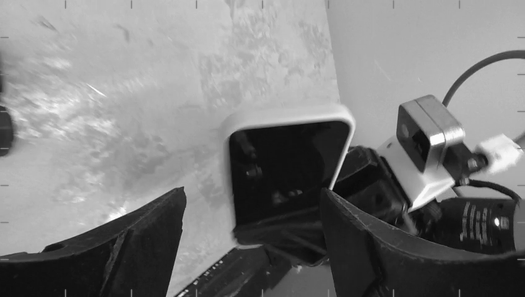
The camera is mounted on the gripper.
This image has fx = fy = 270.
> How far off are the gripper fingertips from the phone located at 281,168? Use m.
Around 0.025m, I'd say.
